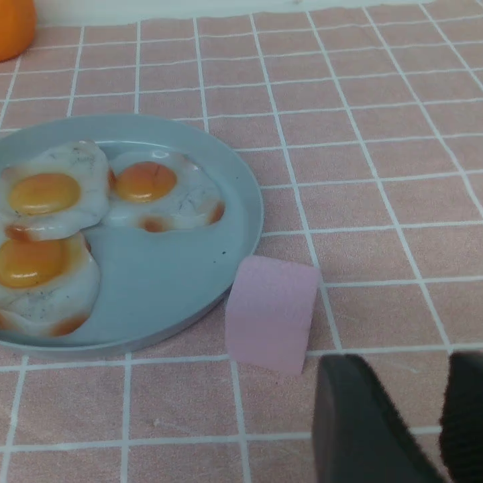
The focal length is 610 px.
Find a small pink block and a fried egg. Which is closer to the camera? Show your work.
Small pink block: at (275, 286), depth ≈ 25.4 cm
Fried egg: at (28, 280), depth ≈ 30.4 cm
Compare the depths: 25.4 < 30.4
Answer: small pink block
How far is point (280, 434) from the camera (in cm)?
24.6
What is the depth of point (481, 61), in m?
0.447
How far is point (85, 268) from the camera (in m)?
0.309
